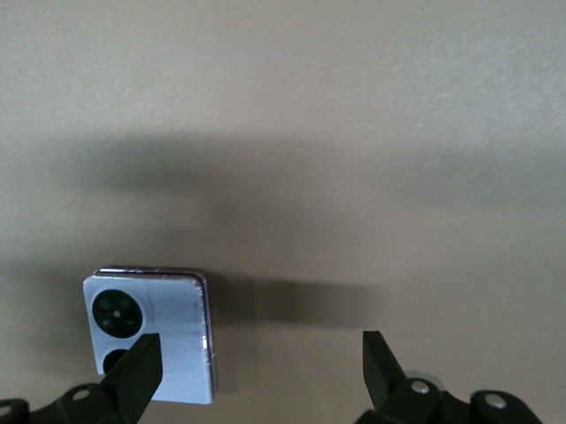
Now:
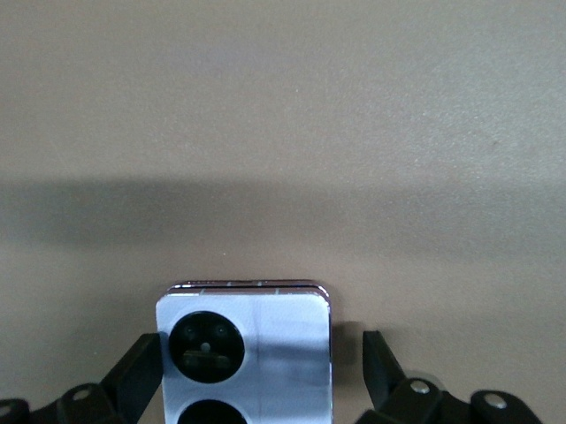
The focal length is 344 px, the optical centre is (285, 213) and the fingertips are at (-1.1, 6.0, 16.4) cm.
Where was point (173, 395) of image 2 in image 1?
[98, 346]
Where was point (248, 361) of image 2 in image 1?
[146, 325]
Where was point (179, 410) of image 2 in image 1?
[103, 356]
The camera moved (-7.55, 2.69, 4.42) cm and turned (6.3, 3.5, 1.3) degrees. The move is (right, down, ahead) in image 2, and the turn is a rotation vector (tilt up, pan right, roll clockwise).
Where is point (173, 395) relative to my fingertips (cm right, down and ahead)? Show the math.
Same point in image 1: (98, 346)
Lens distortion: small
Corrected for the turn = (98, 346) rotated by (-6.3, -3.5, -1.3) degrees = (63, 403)
Shift in x = 63 - 173 = -110 px
Pixels from centre = 63 - 285 = -222 px
Depth = (focal length · move right - pixels from centre · move ahead) / shift = (344 · (-7.55) - (-222) · 4.42) / (-110) = (-2597.2 - (-981.24)) / (-110) = -1615.96 / (-110) = 14.7 cm
Right of the camera = (x - centre x) · depth / focal length = (173 - 285) · 14.7 / 344 = -4.8 cm
Down from the camera = (y - centre y) · depth / focal length = (395 - 213) · 14.7 / 344 = 7.8 cm
Offset = (right, down, depth) - fingertips = (-4.8, 7.8, 14.7) - (-1.1, 6.0, 16.4) = (-3.7, 1.8, -1.7) cm
Between the fingers? maybe
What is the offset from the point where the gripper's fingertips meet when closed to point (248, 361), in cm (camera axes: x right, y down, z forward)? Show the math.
Same point in image 1: (146, 325)
Lens distortion: small
Corrected for the turn = (146, 325) rotated by (-6.3, -3.5, -1.3) degrees = (117, 376)
Shift in x = 117 - 248 = -131 px
Pixels from centre = 117 - 285 = -168 px
Depth = (focal length · move right - pixels from centre · move ahead) / shift = (344 · (-7.55) - (-168) · 4.42) / (-131) = (-2597.2 - (-742.56)) / (-131) = -1854.64 / (-131) = 14.2 cm
Right of the camera = (x - centre x) · depth / focal length = (248 - 285) · 14.2 / 344 = -1.5 cm
Down from the camera = (y - centre y) · depth / focal length = (361 - 213) · 14.2 / 344 = 6.1 cm
Offset = (right, down, depth) - fingertips = (-1.5, 6.1, 14.2) - (-1.1, 6.0, 16.4) = (-0.4, 0.1, -2.2) cm
Between the fingers? yes
